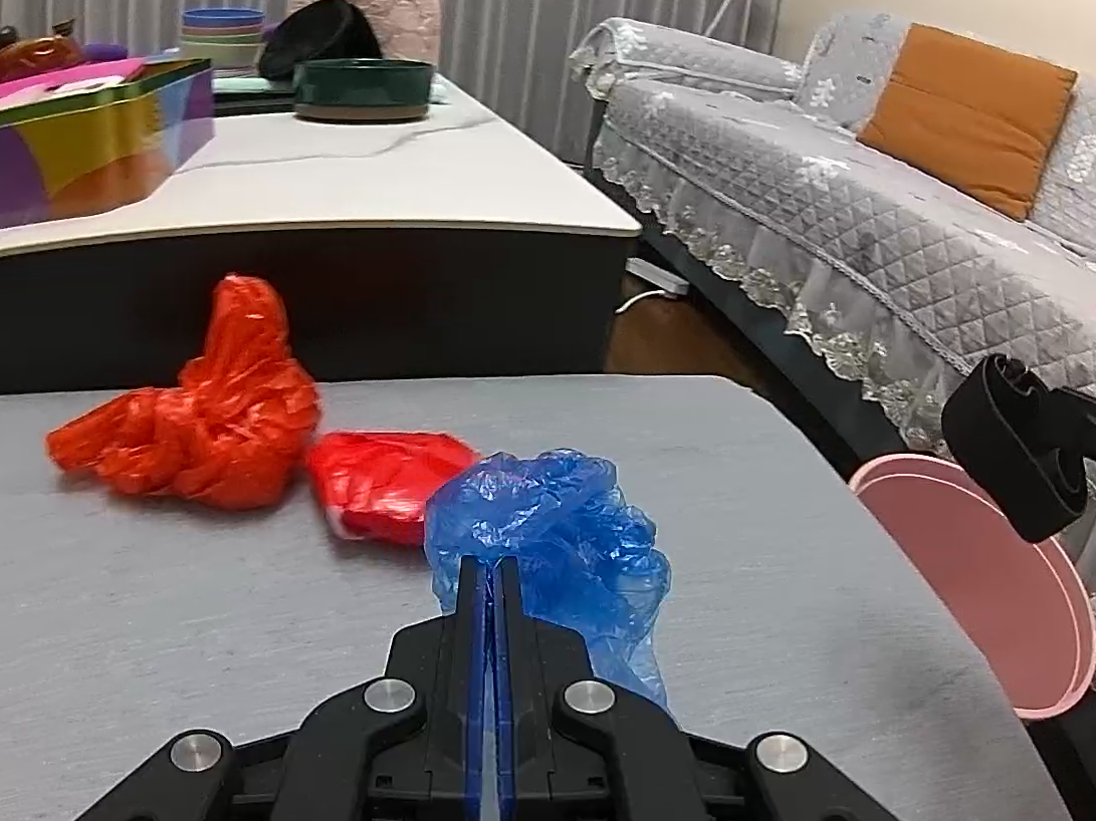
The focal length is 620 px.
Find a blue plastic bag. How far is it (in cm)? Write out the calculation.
Pixel: (593, 573)
Edge pixels: (434, 494), (663, 597)
Span in the image = √((663 − 434)² + (597 − 494)²) = 251 px
Real span ≈ 5.8 cm
Depth = focal length × real span / span in the image = 620 × 5.8 / 251 = 14.3 cm
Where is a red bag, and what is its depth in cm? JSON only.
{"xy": [219, 438], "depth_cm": 24.9}
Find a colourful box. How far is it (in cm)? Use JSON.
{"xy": [85, 139], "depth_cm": 26.8}
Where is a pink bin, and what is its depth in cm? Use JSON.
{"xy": [955, 542], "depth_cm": 42.2}
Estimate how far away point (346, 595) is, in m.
0.24
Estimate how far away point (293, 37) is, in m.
0.61
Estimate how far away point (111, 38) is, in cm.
148.4
